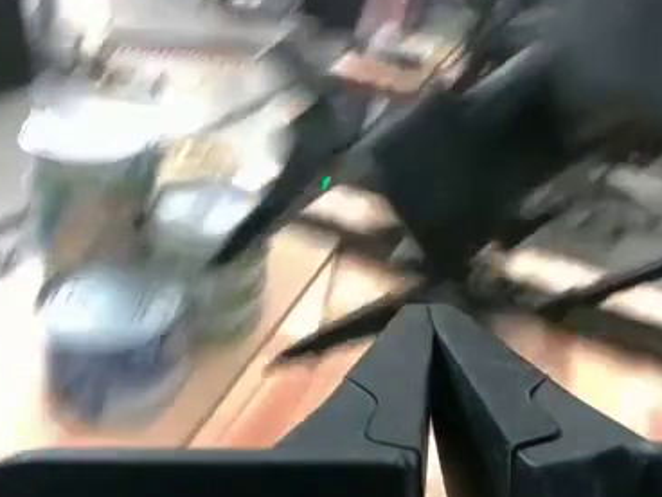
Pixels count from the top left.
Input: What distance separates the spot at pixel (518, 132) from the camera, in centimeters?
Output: 23.7 cm.
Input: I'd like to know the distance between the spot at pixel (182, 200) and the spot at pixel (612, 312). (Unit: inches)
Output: 24.8 in.
